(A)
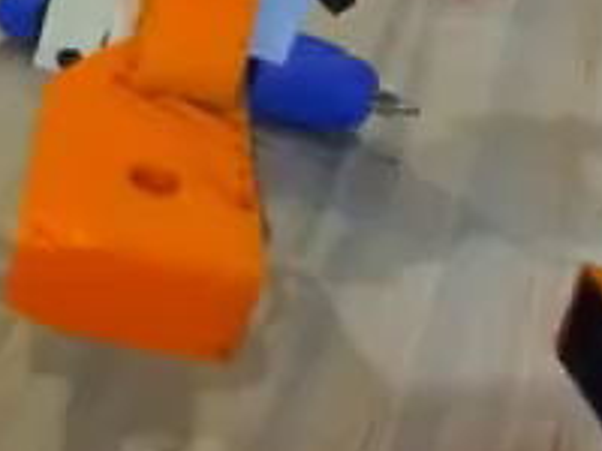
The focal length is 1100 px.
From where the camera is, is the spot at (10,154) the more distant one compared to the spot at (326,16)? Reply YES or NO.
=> NO
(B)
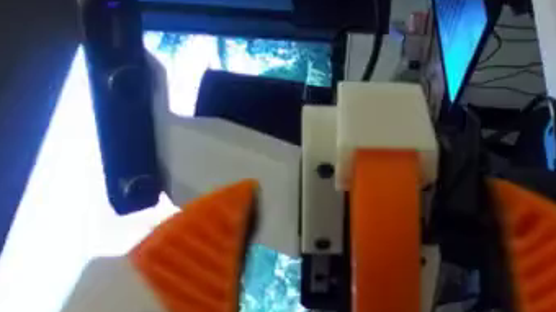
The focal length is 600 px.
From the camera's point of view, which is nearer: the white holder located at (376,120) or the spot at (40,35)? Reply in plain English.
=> Depth-wise, of the white holder located at (376,120) and the spot at (40,35), the nearer is the white holder located at (376,120).
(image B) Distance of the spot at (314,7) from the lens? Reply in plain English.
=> Measured from the camera, the spot at (314,7) is 2.170 metres away.
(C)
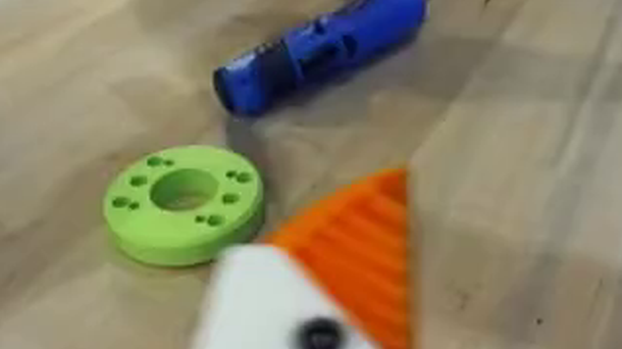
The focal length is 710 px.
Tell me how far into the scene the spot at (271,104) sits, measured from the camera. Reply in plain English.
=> The image puts the spot at (271,104) at a depth of 0.523 metres.
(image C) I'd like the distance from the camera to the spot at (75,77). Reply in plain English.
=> Measured from the camera, the spot at (75,77) is 0.564 metres away.
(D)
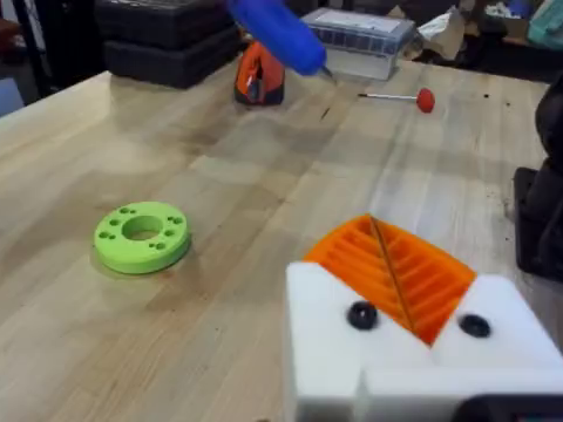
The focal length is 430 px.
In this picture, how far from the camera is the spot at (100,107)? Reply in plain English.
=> In camera coordinates, the spot at (100,107) has a depth of 0.658 metres.
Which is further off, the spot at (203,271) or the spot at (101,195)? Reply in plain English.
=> Of the spot at (203,271) and the spot at (101,195), the one sitting further away is the spot at (101,195).
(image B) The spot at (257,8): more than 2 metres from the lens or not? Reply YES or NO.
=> YES
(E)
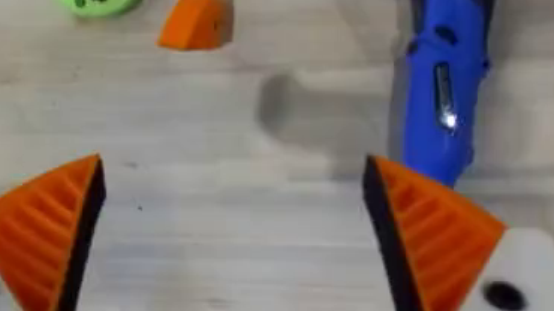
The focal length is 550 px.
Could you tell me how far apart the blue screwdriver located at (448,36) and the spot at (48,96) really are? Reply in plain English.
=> Between the blue screwdriver located at (448,36) and the spot at (48,96), the distance is 0.325 metres.
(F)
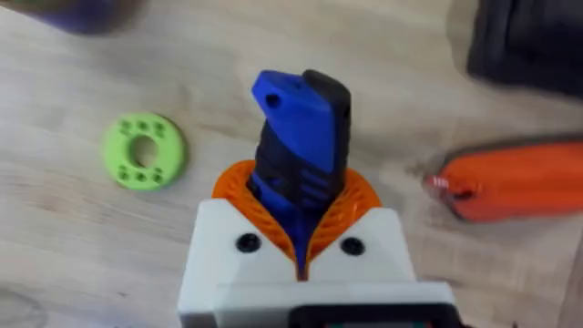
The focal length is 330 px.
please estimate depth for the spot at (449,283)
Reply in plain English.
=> The estimated depth of the spot at (449,283) from the camera is 0.407 metres.
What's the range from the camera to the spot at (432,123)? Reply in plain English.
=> Along the camera's viewing axis, the spot at (432,123) is 0.407 metres out.
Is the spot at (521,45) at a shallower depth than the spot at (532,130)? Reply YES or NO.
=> YES
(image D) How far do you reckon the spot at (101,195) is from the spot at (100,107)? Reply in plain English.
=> The vector from the spot at (101,195) to the spot at (100,107) has a length of 0.245 metres.
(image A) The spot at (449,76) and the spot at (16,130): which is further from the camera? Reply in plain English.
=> Of the spot at (449,76) and the spot at (16,130), the more remote from the camera is the spot at (449,76).
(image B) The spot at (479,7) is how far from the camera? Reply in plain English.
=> The camera sees the spot at (479,7) at a depth of 0.864 metres.
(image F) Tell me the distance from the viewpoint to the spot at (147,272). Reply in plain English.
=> The spot at (147,272) has a depth from the camera of 0.396 metres.
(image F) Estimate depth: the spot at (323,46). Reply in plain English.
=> The camera is separated from the spot at (323,46) by 0.402 metres.
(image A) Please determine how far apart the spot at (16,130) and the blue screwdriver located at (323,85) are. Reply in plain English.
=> The distance of the spot at (16,130) from the blue screwdriver located at (323,85) is about 0.150 metres.
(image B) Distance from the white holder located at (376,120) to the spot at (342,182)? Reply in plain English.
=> The 3D distance between the spot at (342,182) and the white holder located at (376,120) comes to 0.025 metres.
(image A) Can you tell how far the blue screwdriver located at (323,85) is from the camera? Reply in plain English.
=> The blue screwdriver located at (323,85) has a depth from the camera of 0.540 metres.
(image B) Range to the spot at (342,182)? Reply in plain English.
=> From the lens, the spot at (342,182) is about 0.199 metres away.
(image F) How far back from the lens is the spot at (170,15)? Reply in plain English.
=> The spot at (170,15) sits 0.396 metres from the camera.
